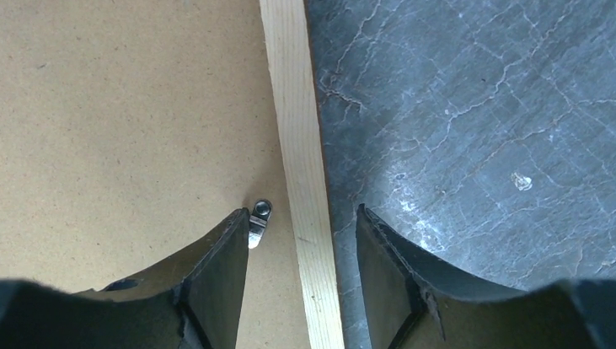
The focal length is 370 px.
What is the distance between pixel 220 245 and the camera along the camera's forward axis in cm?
10.0

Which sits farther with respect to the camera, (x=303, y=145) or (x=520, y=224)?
(x=520, y=224)

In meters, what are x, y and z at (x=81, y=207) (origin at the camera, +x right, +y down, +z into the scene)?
(-0.098, 0.014, 0.156)

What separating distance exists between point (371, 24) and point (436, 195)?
0.249 feet

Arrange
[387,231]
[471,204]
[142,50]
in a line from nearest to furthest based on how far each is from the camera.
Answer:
[387,231] < [142,50] < [471,204]

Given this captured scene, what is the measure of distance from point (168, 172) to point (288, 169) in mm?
52

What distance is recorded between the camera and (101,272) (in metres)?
0.166

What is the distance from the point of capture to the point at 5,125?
0.146 m

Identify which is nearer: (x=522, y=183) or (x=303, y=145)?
(x=303, y=145)

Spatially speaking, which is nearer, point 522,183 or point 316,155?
point 316,155

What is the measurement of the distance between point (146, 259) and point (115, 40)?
0.303ft

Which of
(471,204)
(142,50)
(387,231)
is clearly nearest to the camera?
(387,231)

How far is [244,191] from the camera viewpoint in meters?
0.152

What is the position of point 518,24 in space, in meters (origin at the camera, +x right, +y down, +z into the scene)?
(0.080, -0.056, 0.137)

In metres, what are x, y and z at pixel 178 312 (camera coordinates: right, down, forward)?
(-0.023, 0.024, 0.064)

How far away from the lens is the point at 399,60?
0.142 m

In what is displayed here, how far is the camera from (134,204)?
0.154 m

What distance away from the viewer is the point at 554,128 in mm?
147

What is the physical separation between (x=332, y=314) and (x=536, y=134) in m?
0.112

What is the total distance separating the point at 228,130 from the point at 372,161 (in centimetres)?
6.1

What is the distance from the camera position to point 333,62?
144mm

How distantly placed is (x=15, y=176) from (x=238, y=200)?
0.095 meters

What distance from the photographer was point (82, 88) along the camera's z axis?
0.460 feet
